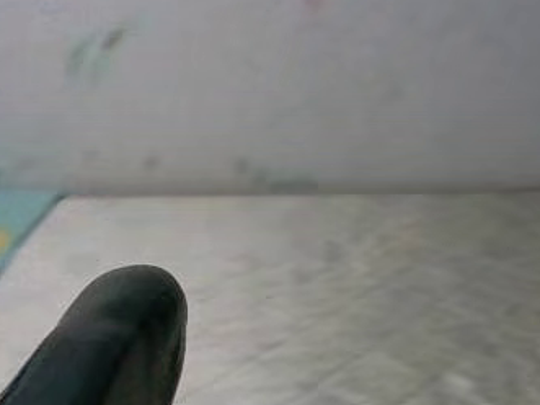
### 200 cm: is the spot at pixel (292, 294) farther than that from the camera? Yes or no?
no

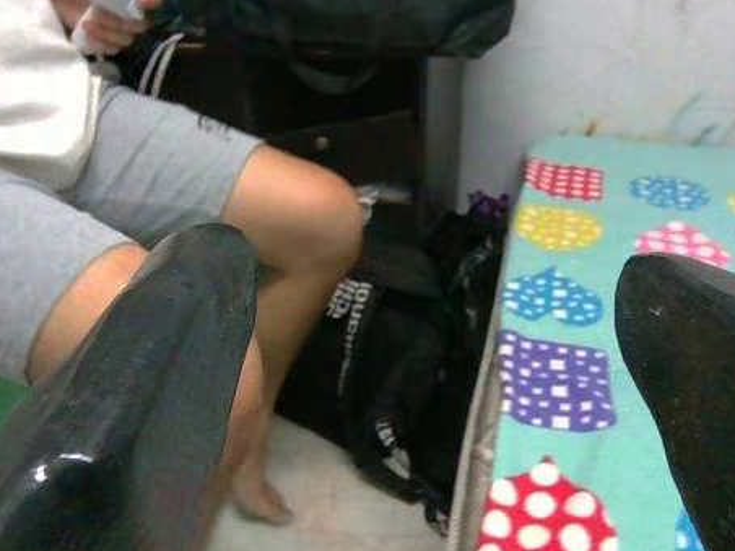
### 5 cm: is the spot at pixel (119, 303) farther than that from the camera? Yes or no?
yes

